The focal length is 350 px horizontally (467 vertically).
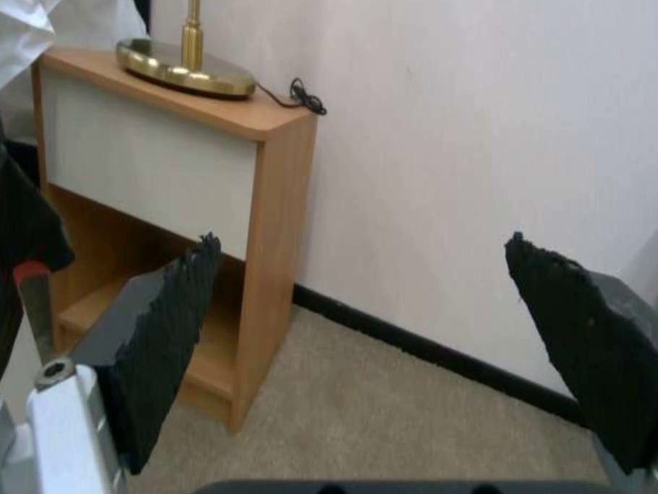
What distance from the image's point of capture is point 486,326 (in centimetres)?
89.9

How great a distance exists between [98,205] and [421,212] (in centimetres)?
70.8

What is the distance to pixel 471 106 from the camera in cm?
78.2

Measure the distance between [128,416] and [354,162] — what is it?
0.834 meters

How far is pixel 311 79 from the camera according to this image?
2.794 ft

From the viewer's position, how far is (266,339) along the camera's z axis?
73.9cm

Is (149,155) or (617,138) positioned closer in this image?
(149,155)

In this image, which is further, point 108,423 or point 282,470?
point 282,470

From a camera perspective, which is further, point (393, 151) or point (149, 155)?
point (393, 151)

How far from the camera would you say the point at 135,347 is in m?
0.074

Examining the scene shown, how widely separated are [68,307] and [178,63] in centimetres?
43.4

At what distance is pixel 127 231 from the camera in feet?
2.677

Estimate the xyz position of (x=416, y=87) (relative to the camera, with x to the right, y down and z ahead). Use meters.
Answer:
(0.200, -0.273, 0.801)

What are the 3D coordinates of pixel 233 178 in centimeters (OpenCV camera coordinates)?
(-14.2, -7.7, 53.0)

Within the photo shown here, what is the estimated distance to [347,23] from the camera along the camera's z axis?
80.2 cm

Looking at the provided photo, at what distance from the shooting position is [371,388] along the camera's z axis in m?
0.841

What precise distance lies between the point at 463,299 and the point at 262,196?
59.2 cm
